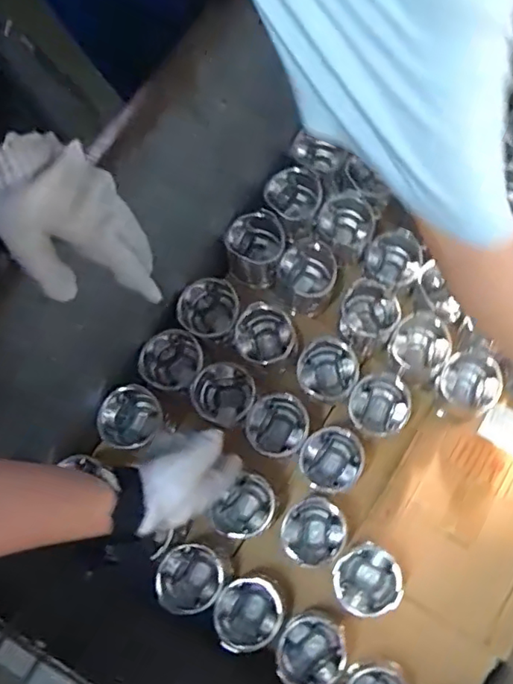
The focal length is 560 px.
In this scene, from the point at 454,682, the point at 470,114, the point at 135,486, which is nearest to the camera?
the point at 470,114

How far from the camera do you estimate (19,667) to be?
0.45m

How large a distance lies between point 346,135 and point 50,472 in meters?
0.38

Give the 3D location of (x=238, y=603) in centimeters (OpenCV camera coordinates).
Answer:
(-2.4, 37.6, 78.1)

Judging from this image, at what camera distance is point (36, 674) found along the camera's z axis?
450 millimetres

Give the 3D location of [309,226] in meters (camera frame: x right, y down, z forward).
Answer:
(0.093, -0.189, 0.934)

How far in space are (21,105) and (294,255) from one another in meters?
0.51

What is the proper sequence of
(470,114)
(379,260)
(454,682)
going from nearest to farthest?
(470,114) → (454,682) → (379,260)

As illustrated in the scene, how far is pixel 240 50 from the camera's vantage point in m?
0.71

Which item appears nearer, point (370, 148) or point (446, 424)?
point (370, 148)

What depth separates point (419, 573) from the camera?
2.509ft

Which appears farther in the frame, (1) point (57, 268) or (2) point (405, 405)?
(2) point (405, 405)

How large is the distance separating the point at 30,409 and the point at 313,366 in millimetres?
376

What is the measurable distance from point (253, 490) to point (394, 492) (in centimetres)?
21.1

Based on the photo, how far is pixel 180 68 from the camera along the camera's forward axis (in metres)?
0.63

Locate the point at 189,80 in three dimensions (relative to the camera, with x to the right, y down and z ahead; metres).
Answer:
(-0.067, -0.281, 0.644)

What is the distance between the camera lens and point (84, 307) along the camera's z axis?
0.69m

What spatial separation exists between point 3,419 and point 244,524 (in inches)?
13.46

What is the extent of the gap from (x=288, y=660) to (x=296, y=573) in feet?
0.40

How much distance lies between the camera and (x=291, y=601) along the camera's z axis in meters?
0.78

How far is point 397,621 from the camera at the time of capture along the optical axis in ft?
2.46

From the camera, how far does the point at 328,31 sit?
421mm

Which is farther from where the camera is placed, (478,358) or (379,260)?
(379,260)
